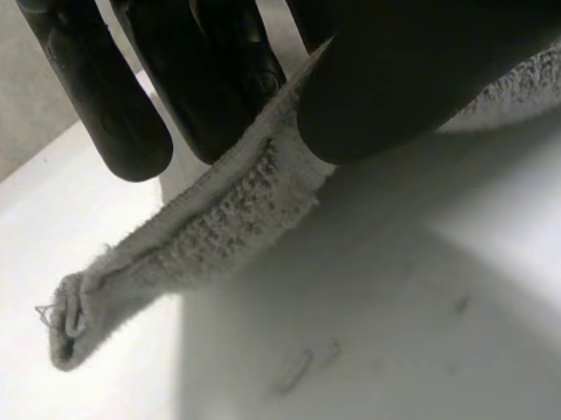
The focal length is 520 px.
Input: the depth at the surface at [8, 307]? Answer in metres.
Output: 0.354
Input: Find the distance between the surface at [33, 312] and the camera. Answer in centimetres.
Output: 32.5
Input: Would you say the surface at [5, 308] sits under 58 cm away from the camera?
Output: yes
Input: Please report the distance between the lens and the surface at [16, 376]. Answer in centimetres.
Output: 28.2
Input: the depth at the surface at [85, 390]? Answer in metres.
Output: 0.238
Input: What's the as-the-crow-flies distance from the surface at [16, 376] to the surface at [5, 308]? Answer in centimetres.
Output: 9.1
